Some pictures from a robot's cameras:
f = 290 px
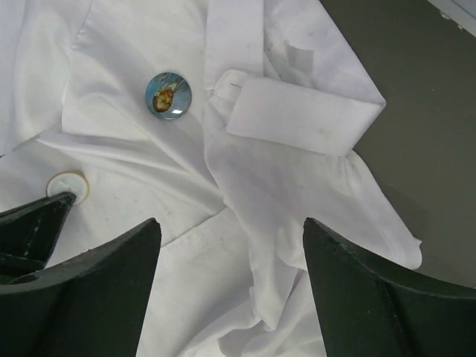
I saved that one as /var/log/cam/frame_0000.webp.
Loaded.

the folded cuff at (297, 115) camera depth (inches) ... 9
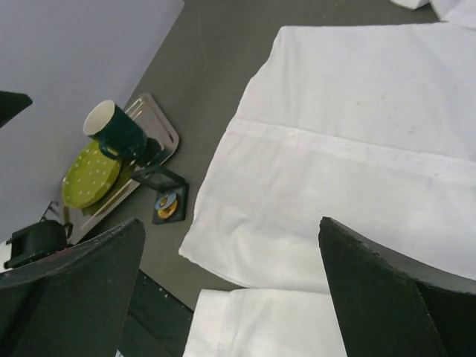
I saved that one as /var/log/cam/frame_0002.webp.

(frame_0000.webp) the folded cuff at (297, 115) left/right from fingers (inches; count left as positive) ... -2
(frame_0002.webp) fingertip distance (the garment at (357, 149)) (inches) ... 12
